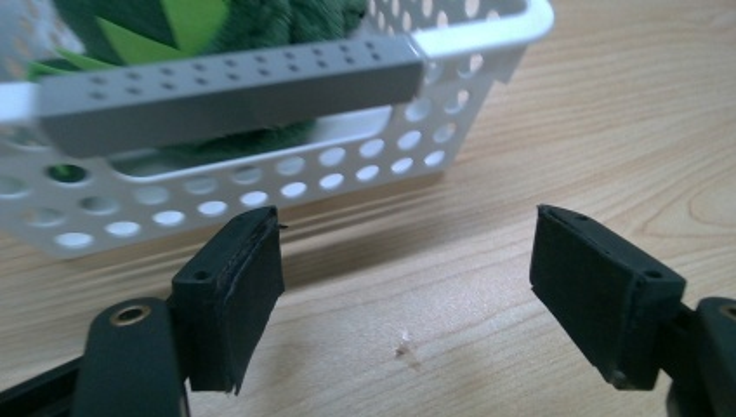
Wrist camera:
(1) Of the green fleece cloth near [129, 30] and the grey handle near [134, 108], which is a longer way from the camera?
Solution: The green fleece cloth
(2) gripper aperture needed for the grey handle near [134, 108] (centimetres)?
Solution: 1.6 centimetres
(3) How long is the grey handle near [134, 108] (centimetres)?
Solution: 7.9 centimetres
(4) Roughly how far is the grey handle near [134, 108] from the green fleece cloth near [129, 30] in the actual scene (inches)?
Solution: 1.8 inches
